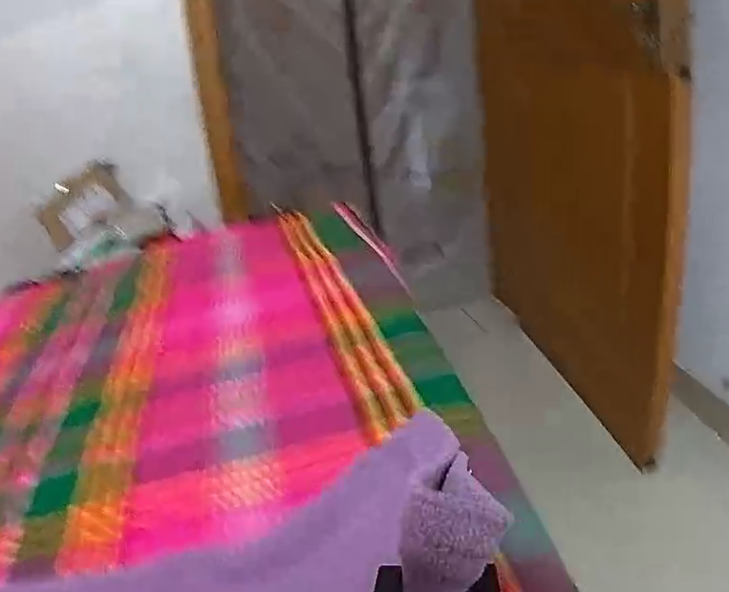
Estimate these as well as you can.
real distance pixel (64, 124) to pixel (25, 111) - 0.12 m
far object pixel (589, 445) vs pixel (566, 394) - pixel (566, 394)
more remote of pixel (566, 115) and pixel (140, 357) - pixel (566, 115)
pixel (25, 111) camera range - 1.31 m
